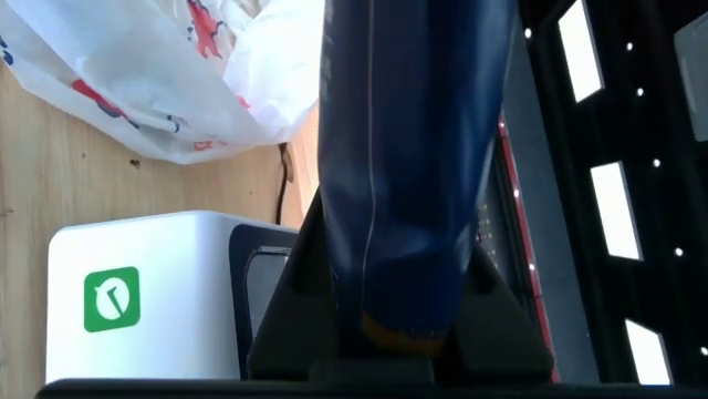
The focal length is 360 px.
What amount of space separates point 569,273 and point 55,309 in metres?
2.751

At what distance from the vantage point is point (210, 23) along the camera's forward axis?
0.919ft

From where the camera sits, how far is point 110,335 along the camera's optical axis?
0.112 m

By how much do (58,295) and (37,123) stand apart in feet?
0.202

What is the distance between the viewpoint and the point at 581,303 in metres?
2.316

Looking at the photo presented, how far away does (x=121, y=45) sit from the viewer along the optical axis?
136mm

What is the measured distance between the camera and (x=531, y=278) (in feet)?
6.869

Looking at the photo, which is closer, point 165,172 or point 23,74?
point 23,74

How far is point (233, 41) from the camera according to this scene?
297 mm

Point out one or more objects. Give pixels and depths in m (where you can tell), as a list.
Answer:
- pouch [409, 166]
- box [144, 299]: 0.115 m

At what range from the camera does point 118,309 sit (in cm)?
11.4

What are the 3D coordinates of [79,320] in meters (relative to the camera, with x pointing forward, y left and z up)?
(0.113, 0.085, -0.037)

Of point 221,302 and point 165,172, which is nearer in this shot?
point 221,302

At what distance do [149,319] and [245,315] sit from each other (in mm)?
30

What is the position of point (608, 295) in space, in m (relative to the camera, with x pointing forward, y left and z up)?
(2.515, -1.816, -0.657)

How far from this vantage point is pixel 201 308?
11.6 centimetres

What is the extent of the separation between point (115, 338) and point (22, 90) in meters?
0.092

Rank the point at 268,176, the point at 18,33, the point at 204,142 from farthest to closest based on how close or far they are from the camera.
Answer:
the point at 268,176 → the point at 204,142 → the point at 18,33
